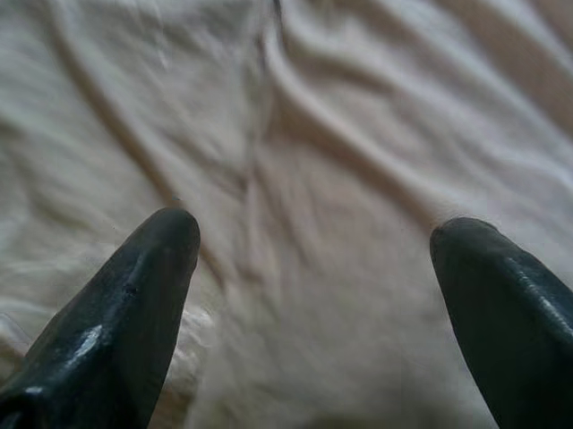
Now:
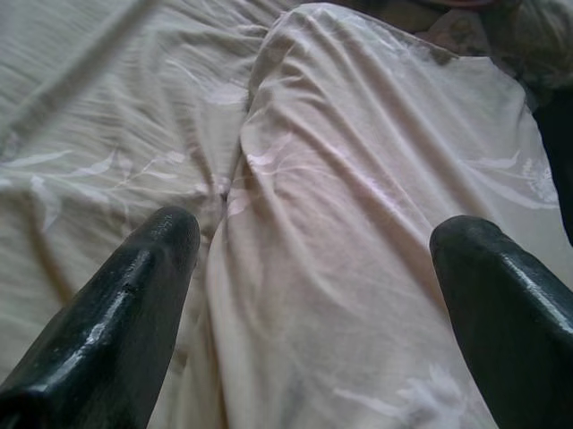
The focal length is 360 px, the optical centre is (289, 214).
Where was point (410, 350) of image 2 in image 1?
[554, 130]
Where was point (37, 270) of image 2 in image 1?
[66, 83]
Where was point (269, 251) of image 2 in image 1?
[342, 20]
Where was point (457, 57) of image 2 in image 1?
out of view
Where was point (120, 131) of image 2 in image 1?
out of view
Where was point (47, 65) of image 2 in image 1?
out of view
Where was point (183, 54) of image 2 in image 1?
out of view
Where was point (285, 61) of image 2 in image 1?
out of view
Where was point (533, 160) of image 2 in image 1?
out of view
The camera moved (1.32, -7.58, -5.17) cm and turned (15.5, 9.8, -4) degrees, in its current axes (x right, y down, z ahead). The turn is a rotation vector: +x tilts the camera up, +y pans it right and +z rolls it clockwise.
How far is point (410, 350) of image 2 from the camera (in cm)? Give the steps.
Match in image 1: (554, 130)
Lens distortion: small
Without the rotation = (554, 130) rotated by (-15.5, -9.8, 4) degrees = (467, 247)
Shift in y = 247 − 350 = -103 px
Pixels from centre = 247 − 214 = 33 px
Depth = (focal length × move down − pixels from centre × move ahead) / shift = (360 × (-7.58) − 33 × (-5.17)) / (-103) = (-2728.8 − (-170.61)) / (-103) = -2558.19 / (-103) = 24.8 cm
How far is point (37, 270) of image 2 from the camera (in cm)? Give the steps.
Match in image 1: (66, 83)
Lens distortion: small
Without the rotation = (66, 83) rotated by (-15.5, -9.8, 4) degrees = (-3, 158)
Shift in y = 158 − 270 = -112 px
Pixels from centre = 158 − 214 = -56 px
Depth = (focal length × move down − pixels from centre × move ahead) / shift = (360 × (-7.58) − (-56) × (-5.17)) / (-112) = (-2728.8 − 289.52) / (-112) = -3018.32 / (-112) = 26.9 cm
